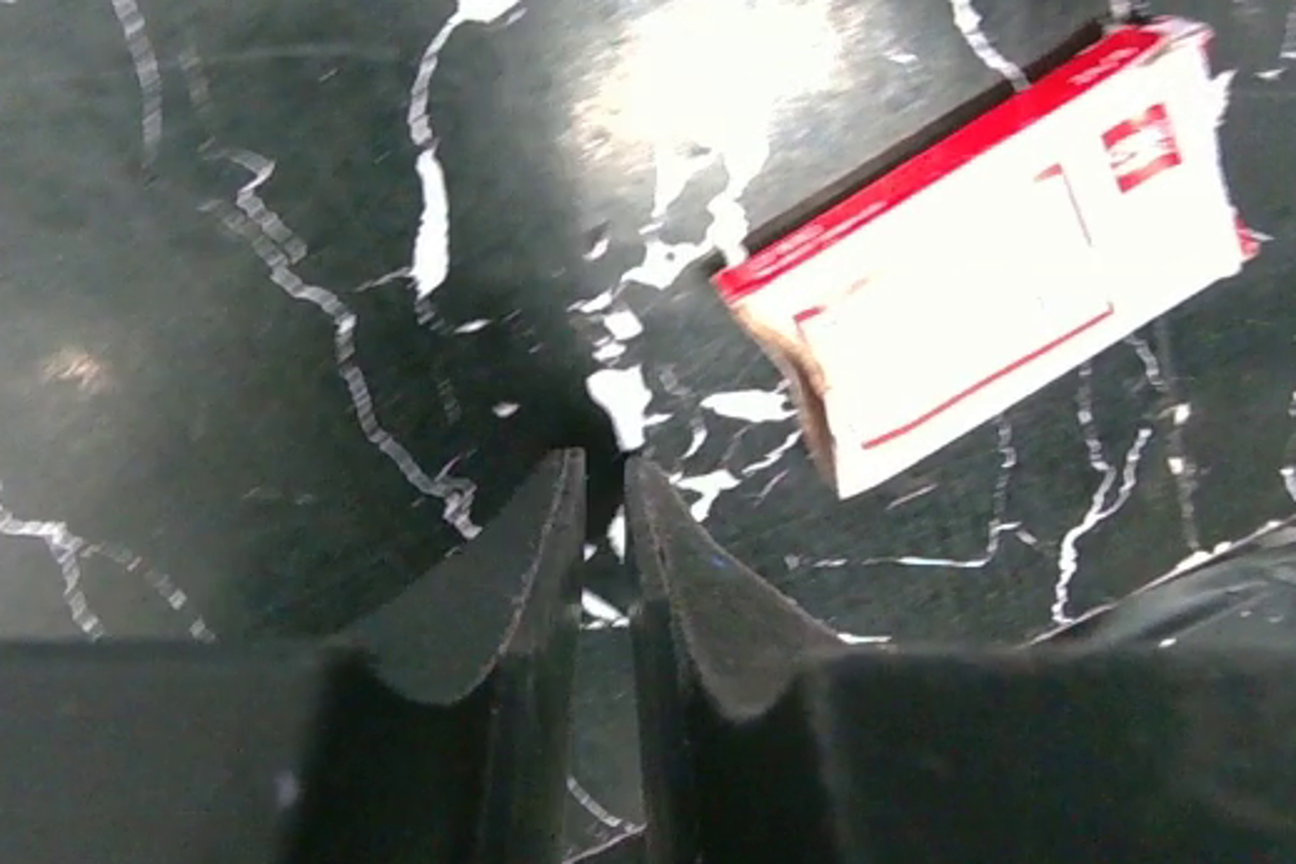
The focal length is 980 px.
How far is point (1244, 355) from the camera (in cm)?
16.7
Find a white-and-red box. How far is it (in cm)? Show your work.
Location: (967, 278)
Endpoints: (793, 378), (1218, 125)
Apparent size = sqrt((1218 - 793)^2 + (378 - 125)^2) = 495 px
Real size ≈ 6.7 cm
Depth = focal length * real size / apparent size = 980 * 6.7 / 495 = 13.3 cm
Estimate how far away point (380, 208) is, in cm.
12.8
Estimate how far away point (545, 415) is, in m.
0.146
